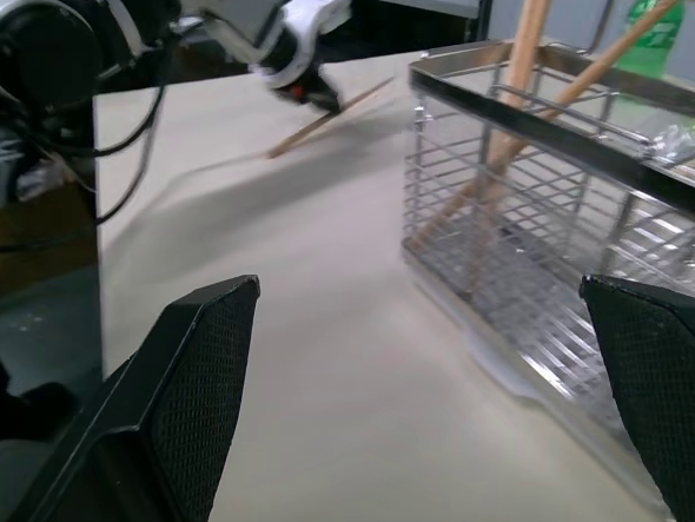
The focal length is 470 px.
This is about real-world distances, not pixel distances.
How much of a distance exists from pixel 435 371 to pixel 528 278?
7.6cm

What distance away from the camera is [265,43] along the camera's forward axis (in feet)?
1.35

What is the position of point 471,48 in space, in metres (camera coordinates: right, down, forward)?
(0.070, -0.119, 0.260)

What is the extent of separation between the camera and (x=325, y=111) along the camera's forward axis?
0.55 m

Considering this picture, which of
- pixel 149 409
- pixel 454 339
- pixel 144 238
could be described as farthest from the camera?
pixel 144 238

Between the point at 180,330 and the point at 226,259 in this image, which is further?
the point at 226,259

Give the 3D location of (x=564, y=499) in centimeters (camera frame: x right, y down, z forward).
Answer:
(9.8, 10.8, 20.8)

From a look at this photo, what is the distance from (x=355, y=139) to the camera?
1.697 ft

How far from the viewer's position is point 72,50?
0.27 m

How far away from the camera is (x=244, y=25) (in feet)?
1.26

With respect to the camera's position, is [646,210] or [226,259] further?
[226,259]

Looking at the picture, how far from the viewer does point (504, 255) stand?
241mm

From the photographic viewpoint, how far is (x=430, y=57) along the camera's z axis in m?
0.24

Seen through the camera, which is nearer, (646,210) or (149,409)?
(149,409)

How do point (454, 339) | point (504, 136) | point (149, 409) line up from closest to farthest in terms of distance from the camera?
point (149, 409) < point (504, 136) < point (454, 339)

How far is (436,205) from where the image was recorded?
276mm

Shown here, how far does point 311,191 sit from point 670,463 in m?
0.38

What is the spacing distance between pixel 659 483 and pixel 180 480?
7.3cm

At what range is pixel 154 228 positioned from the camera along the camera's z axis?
0.38m

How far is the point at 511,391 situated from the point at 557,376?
0.03 metres

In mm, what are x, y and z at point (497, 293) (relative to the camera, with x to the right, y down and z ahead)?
(82, 18, 253)

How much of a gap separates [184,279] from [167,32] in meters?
0.17

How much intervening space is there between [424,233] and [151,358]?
245 mm
